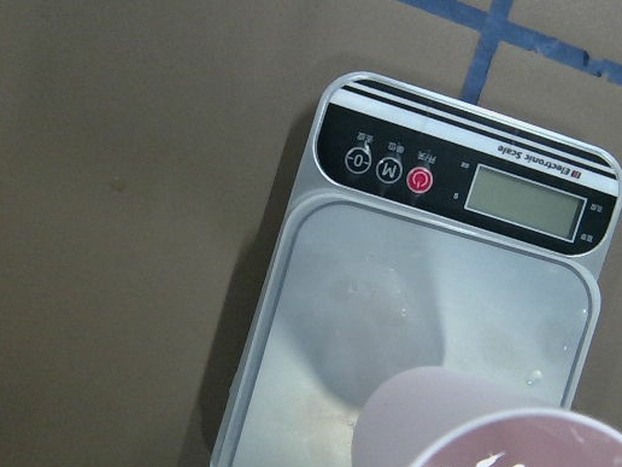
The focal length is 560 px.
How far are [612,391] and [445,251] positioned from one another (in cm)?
13.1

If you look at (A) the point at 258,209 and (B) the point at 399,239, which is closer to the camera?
(B) the point at 399,239

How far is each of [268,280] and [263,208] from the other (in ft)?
0.137

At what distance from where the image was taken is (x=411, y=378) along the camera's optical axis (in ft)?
0.766

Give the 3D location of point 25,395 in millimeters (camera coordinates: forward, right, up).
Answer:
(270, -135, -76)

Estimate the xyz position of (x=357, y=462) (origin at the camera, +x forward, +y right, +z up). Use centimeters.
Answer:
(19.7, 1.6, -7.9)

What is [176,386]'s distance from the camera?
27.4 cm

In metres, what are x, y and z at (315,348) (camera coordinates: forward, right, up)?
(0.241, 0.002, -0.049)

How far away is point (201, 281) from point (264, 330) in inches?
1.83

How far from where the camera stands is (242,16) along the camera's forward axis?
10.14 inches

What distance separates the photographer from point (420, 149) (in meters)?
0.250

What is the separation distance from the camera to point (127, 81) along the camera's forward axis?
0.845 feet

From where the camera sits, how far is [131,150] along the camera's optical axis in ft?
0.856

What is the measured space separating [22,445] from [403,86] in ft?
0.806

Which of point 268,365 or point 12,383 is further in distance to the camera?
point 12,383

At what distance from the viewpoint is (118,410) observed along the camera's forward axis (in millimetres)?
273

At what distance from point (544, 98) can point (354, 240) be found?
122 mm

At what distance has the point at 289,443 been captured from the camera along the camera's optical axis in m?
0.245

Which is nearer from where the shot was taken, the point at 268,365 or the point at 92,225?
the point at 268,365

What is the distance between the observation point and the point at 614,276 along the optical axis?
0.281 m

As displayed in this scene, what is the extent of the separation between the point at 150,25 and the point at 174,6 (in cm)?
1.4
